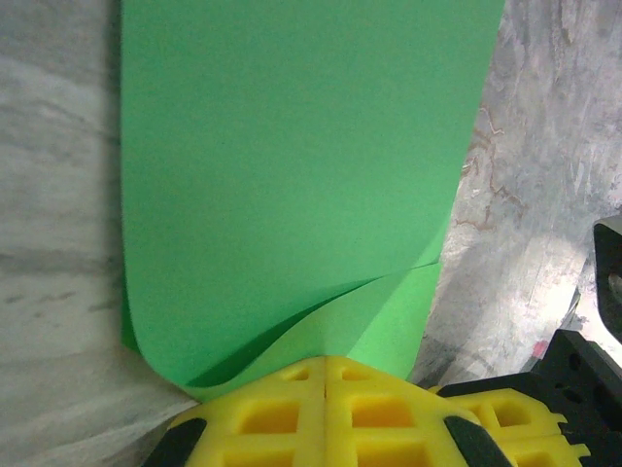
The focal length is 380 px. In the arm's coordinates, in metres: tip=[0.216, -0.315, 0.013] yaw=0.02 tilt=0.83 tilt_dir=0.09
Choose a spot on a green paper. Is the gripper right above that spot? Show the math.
Green paper: pixel (296, 130)
Going straight down, the gripper lands at: (317, 375)
Error right in the image ≈ -0.006 m
Error up in the image ≈ 0.059 m
Image right, in the arm's axes = (cos(yaw), sin(yaw)) = (cos(0.02), sin(0.02)) = (1.000, 0.020)
Image up, in the arm's axes = (-sin(yaw), cos(yaw)) = (-0.020, 1.000)
Move = error right × image right + error up × image up = -0.006 × (1.000, 0.020) + 0.059 × (-0.020, 1.000) = (-0.007, 0.059) m
New position = tip + move = (0.216, -0.315) + (-0.007, 0.059) = (0.209, -0.256) m
Distance to move = √((-0.007)² + 0.059²) = 0.059 m
Lined up (within 0.02 m)? 0.059 ≥ 0.02, so no
